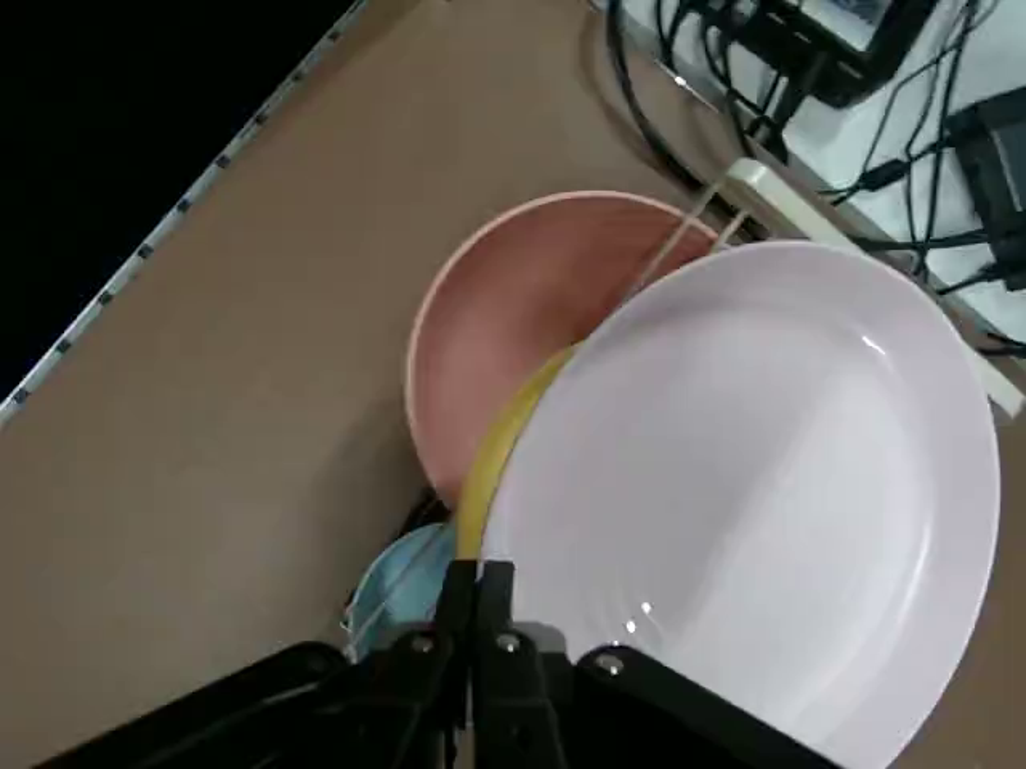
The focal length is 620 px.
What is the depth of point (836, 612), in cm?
19.5
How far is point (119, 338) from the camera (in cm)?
40.7
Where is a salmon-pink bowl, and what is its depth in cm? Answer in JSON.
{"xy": [539, 276], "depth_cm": 38.6}
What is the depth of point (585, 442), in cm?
16.3
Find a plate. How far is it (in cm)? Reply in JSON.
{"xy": [746, 492], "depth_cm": 18.1}
